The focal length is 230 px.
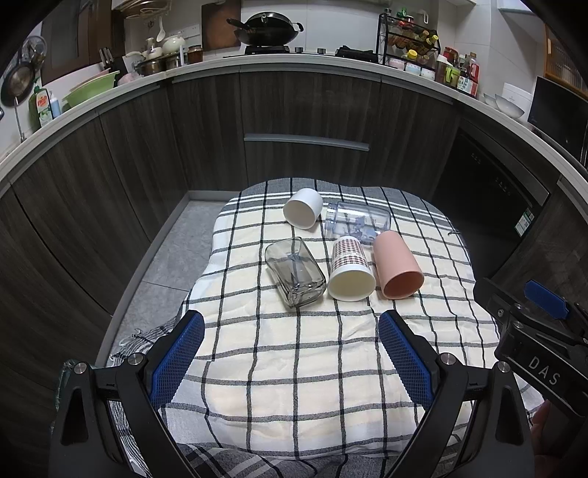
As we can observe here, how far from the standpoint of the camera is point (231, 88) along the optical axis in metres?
0.779

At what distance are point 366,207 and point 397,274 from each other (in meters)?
0.155

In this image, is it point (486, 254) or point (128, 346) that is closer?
point (128, 346)

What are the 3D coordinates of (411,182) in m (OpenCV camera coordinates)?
(0.623, -0.347, 1.020)

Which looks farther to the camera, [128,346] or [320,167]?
[320,167]

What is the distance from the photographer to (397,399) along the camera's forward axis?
9.33 inches

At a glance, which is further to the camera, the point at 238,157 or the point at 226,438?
the point at 238,157

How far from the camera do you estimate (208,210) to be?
4.133 feet

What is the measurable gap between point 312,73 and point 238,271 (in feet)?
2.749

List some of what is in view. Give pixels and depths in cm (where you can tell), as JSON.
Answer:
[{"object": "clear bottle", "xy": [358, 223]}, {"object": "pink cup", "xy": [397, 270], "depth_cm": 31.3}, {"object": "patterned cup", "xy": [351, 268], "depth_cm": 31.1}, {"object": "checked cloth", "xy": [294, 368], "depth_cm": 27.5}, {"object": "square glass", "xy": [296, 272]}, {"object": "white cup", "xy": [302, 213], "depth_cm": 42.9}]

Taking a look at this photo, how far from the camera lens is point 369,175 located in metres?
1.044

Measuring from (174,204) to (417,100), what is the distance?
4.319 ft

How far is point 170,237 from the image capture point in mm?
1108

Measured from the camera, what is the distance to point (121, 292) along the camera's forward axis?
2.428 feet

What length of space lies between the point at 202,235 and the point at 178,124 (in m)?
0.603

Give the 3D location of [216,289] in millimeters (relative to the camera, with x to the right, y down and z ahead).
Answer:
(-124, 66, 355)

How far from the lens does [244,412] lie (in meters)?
0.227

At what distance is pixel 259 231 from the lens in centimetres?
44.8
